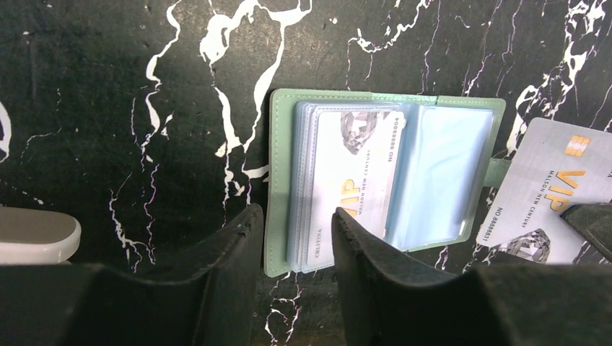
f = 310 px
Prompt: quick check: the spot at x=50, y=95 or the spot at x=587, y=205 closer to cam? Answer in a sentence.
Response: Of the spot at x=587, y=205 and the spot at x=50, y=95, the one nearer the lens is the spot at x=50, y=95.

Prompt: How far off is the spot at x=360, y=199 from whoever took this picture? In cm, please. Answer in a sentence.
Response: The spot at x=360, y=199 appears at a camera distance of 17.5 cm.

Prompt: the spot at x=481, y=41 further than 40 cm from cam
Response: no

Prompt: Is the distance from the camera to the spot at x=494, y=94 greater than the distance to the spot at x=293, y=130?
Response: yes

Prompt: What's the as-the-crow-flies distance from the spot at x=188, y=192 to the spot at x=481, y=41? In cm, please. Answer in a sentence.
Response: A string stretched from the spot at x=188, y=192 to the spot at x=481, y=41 would measure 19.2 cm.

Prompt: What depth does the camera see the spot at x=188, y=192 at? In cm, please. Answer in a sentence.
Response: The distance from the camera to the spot at x=188, y=192 is 15.0 cm.

